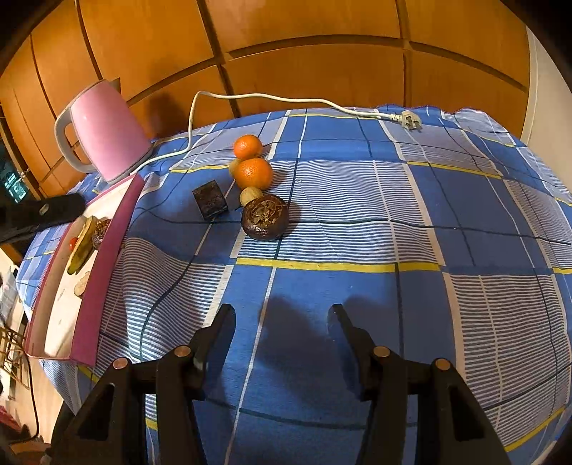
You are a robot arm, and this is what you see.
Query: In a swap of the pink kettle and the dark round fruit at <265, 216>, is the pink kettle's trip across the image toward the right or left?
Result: right
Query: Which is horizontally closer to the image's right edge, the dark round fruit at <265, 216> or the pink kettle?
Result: the dark round fruit
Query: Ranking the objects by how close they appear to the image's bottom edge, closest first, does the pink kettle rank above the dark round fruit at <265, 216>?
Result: no
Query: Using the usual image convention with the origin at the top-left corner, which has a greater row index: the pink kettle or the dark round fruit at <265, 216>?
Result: the dark round fruit
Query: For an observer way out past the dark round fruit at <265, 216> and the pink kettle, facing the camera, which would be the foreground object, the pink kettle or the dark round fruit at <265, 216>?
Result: the pink kettle
